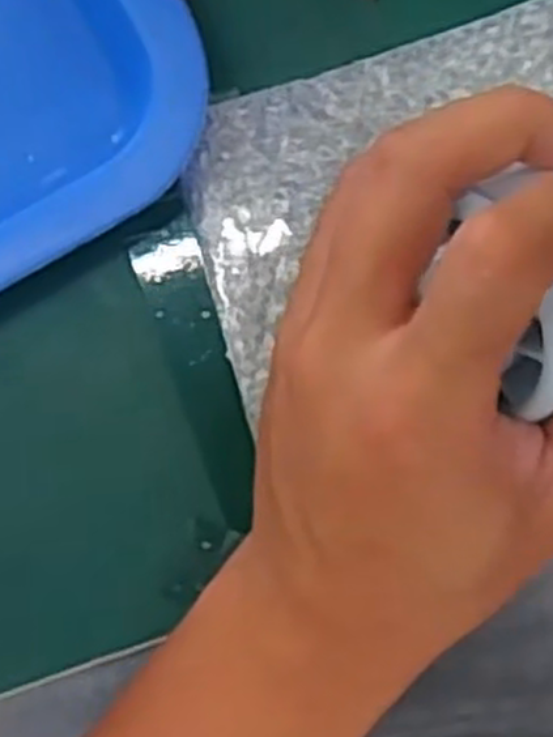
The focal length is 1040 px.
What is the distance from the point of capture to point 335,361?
0.698 feet

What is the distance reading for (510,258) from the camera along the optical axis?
0.595ft

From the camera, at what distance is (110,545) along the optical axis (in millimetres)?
292

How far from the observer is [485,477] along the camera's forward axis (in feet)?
0.69

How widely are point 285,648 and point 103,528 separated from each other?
0.230 feet

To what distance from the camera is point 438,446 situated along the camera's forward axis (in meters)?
0.20

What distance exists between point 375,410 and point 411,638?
6.7 cm

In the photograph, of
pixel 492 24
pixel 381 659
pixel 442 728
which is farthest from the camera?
pixel 442 728

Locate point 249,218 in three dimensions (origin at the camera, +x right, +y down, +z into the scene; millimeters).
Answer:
(-7, -41, 283)

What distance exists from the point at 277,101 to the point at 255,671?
0.15m

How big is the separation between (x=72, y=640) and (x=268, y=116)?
15.5 cm

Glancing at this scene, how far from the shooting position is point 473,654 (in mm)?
439

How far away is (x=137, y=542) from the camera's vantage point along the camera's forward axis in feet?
0.96

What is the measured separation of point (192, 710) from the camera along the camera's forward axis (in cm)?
26.4

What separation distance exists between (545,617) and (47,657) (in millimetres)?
230

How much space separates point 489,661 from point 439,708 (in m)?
0.03

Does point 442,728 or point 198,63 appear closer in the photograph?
point 198,63

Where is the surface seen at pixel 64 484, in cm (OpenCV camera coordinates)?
(-5.9, 3.2, 29.1)

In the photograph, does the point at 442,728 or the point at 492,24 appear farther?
the point at 442,728

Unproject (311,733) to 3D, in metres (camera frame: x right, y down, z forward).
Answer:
(0.009, 0.088, 0.255)

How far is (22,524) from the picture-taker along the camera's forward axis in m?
0.29

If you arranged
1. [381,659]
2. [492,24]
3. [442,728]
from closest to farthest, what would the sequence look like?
[381,659]
[492,24]
[442,728]
